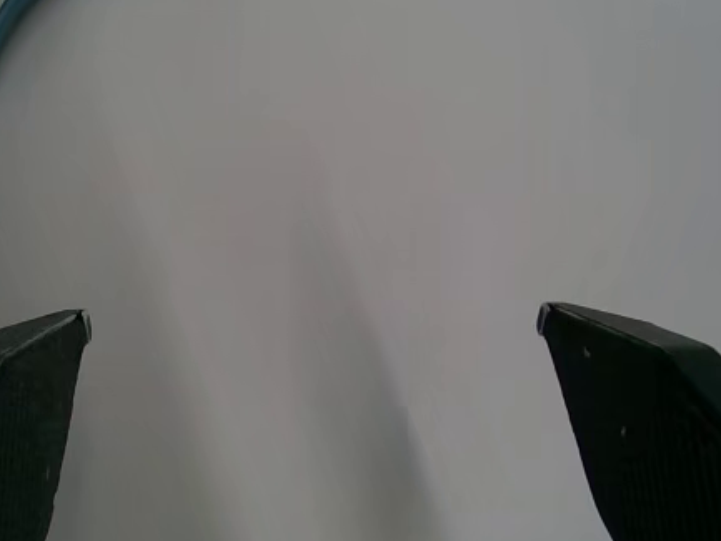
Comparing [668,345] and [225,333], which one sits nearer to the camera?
[668,345]

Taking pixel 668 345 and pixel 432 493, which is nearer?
pixel 668 345

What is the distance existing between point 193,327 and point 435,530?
0.238ft

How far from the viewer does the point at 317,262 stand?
16.6 cm

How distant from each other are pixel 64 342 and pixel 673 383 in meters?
0.076

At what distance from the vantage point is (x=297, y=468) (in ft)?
0.490

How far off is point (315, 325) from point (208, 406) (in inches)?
1.27

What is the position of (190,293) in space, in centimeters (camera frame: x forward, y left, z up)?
(15.8, 4.2, -0.6)

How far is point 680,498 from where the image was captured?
2.80 inches

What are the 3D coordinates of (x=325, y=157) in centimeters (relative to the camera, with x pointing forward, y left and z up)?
(17.6, 1.0, 3.0)

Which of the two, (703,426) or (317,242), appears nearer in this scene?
(703,426)

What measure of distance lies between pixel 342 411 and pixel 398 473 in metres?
0.019

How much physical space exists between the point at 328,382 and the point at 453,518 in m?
0.042

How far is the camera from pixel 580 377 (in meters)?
0.093

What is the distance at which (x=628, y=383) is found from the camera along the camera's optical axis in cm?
8.0

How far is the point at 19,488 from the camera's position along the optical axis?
0.071 meters

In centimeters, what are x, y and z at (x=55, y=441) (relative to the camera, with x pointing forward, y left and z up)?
(8.4, 4.1, -2.3)

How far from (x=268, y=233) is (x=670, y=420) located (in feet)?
0.368

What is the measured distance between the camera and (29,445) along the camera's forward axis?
7.4cm

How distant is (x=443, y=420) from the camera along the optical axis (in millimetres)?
158

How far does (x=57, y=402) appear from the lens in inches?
3.31
